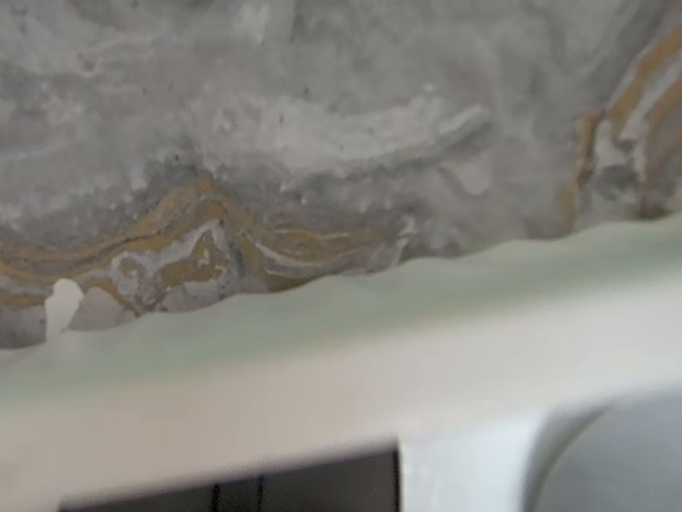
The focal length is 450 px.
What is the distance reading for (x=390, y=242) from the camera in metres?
0.092

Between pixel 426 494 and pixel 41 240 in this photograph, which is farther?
pixel 426 494

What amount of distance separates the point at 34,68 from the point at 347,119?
5.8cm

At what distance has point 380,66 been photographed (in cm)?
8.6

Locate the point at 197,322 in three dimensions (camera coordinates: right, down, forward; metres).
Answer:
(-0.027, 0.012, 0.080)

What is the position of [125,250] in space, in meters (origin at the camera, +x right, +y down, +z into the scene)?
(-0.041, -0.001, 0.079)

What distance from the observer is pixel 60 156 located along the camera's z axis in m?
0.074

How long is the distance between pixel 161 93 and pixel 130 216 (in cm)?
2.2

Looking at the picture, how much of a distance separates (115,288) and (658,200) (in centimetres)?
10.2

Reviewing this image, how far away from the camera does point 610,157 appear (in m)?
0.099

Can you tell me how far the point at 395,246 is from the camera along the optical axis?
0.303 feet

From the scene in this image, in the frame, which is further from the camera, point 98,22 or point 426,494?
point 426,494

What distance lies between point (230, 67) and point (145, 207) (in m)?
0.028

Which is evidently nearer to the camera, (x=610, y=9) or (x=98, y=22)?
(x=98, y=22)

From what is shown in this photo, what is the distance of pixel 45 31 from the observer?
7.1 centimetres

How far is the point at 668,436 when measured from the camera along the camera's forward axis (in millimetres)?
97

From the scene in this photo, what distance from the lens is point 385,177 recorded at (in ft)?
0.295

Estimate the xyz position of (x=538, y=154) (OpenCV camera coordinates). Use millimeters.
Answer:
(34, -17, 96)

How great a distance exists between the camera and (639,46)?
0.317 feet

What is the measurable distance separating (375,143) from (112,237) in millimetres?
52
